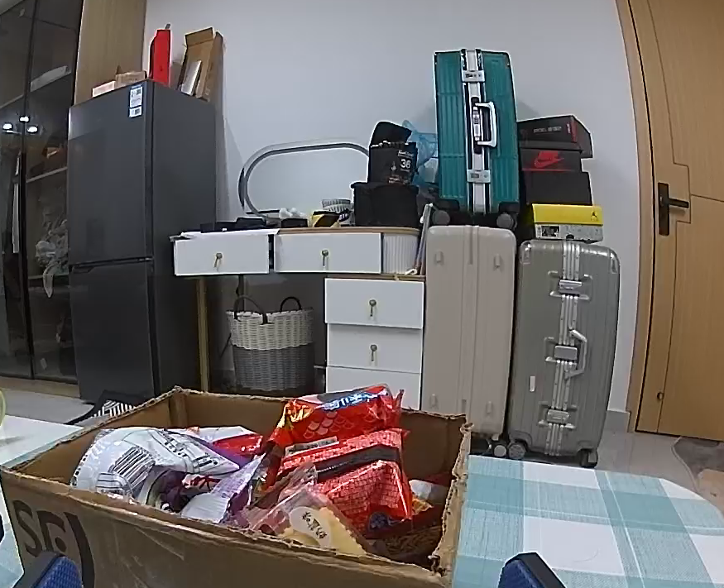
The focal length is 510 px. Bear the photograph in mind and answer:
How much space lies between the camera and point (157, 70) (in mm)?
2437

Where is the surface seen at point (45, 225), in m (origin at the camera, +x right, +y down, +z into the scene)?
(-1.707, -0.474, 2.415)

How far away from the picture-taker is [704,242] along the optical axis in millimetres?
1976

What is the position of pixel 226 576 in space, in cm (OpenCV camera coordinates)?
(-4.7, 9.9, 15.4)

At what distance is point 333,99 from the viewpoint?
2.363m

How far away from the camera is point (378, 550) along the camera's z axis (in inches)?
7.62

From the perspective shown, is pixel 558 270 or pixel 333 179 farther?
pixel 333 179

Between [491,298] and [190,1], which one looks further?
[190,1]

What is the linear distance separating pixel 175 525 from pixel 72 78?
294.3cm

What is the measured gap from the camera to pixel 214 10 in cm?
250.7

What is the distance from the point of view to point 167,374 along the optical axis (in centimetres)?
217.3

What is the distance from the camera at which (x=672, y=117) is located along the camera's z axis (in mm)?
1972

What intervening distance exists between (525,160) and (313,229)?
87.6 centimetres

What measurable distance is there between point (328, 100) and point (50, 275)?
1725 millimetres

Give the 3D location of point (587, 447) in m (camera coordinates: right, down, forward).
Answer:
(0.850, 0.518, 1.693)

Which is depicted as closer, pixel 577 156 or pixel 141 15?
pixel 577 156

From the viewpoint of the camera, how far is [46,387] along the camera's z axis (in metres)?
2.478

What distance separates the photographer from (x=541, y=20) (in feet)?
6.894

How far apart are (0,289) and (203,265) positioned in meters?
1.609

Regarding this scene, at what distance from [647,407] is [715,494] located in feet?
2.238

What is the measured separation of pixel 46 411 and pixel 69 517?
2455 millimetres
